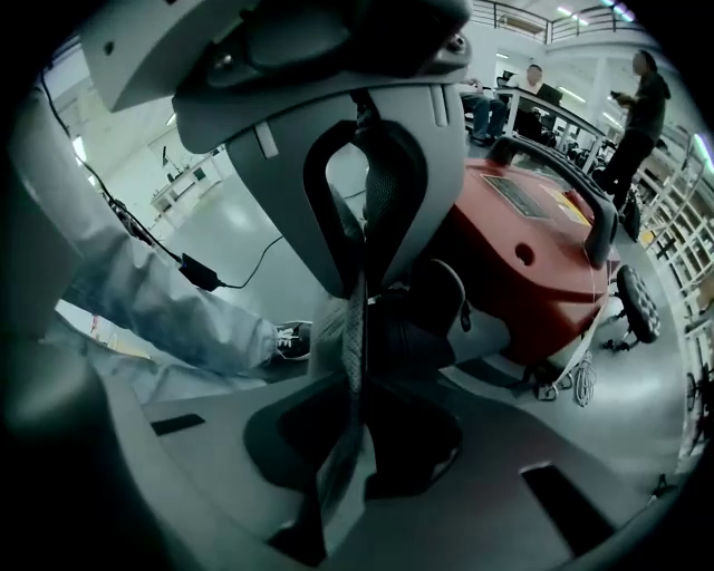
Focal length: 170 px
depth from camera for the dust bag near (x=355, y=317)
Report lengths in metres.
0.089 metres
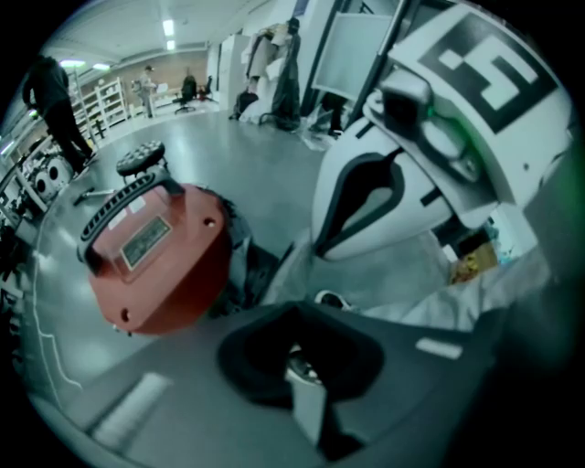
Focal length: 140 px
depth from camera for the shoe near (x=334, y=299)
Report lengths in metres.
0.439 metres
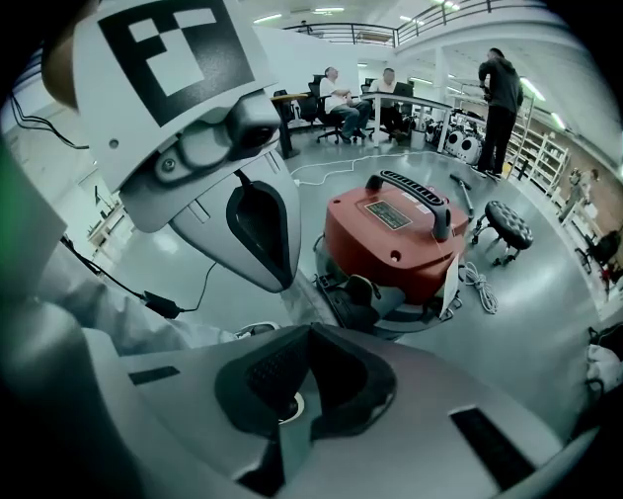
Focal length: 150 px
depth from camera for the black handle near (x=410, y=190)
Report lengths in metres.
0.148 metres
